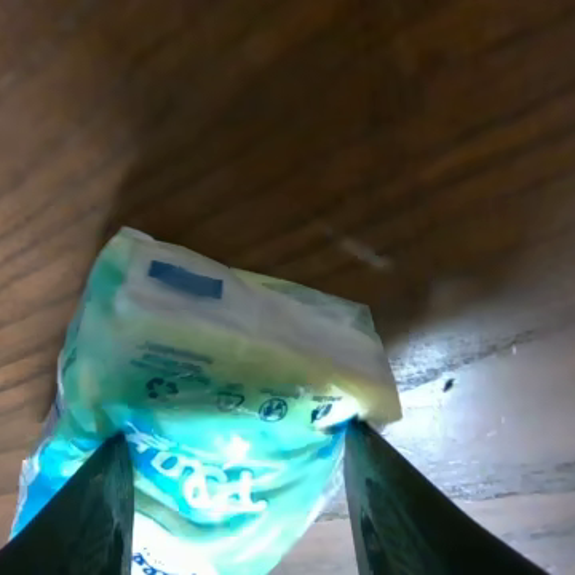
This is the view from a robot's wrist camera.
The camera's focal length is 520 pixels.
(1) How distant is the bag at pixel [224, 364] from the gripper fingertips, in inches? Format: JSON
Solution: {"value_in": 1.0}
